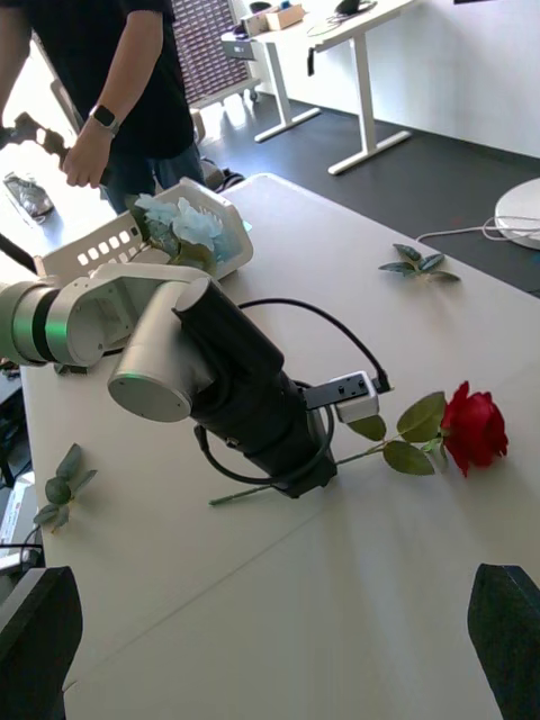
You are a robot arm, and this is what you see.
- the red flower_width (centimetres): 6.4
- direct distance the stem at <236, 496>–the red flower at <477, 429> (centimetres): 27.5
- farther from lens, the red flower or the stem at <236, 496>: stem
